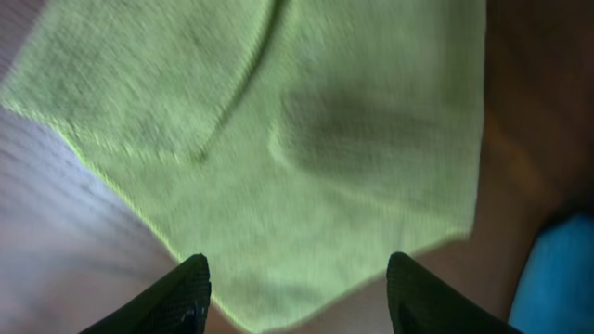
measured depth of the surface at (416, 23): 6.2 in
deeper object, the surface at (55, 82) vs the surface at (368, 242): the surface at (368, 242)
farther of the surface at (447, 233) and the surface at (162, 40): the surface at (447, 233)
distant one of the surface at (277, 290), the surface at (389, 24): the surface at (277, 290)
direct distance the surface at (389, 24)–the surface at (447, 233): 5.5 in
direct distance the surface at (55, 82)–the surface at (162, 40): 2.2 in
